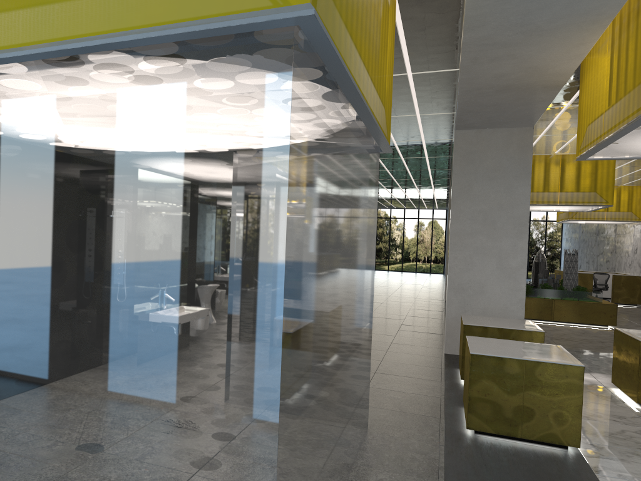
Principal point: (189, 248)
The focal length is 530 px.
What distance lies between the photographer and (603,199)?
1793 cm

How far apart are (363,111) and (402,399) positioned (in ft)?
18.8

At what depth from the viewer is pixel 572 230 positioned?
41070mm

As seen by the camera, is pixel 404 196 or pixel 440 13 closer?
pixel 440 13

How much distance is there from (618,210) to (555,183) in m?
11.7

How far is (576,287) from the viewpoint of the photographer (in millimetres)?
20495

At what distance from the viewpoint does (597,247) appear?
3411 cm

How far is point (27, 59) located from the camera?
398 cm

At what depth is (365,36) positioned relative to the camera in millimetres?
4984

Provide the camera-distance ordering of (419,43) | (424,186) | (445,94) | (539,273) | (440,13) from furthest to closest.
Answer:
(424,186) > (539,273) > (445,94) > (419,43) > (440,13)

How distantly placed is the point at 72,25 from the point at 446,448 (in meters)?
6.59

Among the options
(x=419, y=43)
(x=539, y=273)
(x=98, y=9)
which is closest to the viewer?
(x=98, y=9)

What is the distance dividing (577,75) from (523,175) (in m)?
2.66

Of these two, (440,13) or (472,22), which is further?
(440,13)

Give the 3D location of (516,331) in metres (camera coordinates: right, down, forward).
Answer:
(5.85, 1.48, 9.62)

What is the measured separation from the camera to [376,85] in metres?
5.83

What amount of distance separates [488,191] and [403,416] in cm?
696

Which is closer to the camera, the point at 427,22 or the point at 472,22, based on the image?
the point at 472,22

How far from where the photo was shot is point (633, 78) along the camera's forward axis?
639 centimetres

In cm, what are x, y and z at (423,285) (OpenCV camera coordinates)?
(1477, 236, 3391)

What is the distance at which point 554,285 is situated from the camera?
2043cm

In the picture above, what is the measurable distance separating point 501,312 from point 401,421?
623 centimetres

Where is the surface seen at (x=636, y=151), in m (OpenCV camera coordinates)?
(6.85, -1.49, 8.21)
